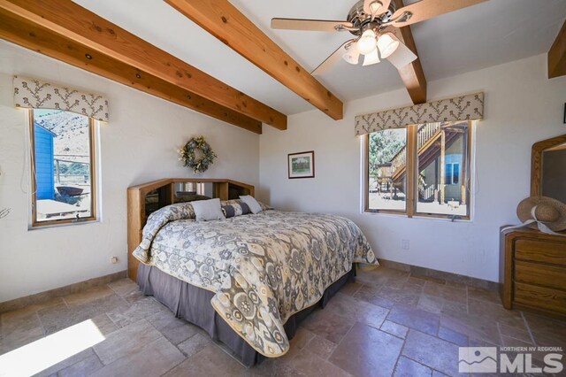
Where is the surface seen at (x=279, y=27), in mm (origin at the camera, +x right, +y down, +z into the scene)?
(-20, -1036, 1362)

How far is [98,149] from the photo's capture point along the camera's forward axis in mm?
2508

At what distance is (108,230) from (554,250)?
4559 mm

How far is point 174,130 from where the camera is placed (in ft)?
10.4

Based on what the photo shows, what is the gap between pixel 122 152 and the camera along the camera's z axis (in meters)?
2.68

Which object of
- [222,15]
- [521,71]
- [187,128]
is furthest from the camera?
[187,128]

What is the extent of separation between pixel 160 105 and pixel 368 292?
3652 mm

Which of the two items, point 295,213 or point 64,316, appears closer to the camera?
point 64,316

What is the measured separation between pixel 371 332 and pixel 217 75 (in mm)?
3110

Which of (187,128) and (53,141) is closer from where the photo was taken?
(53,141)

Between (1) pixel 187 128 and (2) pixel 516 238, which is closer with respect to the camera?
(2) pixel 516 238

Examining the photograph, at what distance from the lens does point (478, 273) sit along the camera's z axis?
2.47 meters

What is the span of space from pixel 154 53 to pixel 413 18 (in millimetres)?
2236

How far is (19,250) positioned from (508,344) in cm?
432

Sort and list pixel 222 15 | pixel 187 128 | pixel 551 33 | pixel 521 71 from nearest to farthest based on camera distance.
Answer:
pixel 222 15 < pixel 551 33 < pixel 521 71 < pixel 187 128

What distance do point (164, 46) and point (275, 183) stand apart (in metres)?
2.81

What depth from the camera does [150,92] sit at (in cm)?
275

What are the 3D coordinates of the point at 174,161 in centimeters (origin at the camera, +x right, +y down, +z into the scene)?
(-164, -41, 319)

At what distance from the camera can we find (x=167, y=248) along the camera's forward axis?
2.03 m

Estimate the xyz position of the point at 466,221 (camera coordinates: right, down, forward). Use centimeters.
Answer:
(220, 40, 253)

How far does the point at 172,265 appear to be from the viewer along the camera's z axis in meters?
1.92

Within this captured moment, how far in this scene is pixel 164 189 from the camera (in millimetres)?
2955

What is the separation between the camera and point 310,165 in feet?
12.3
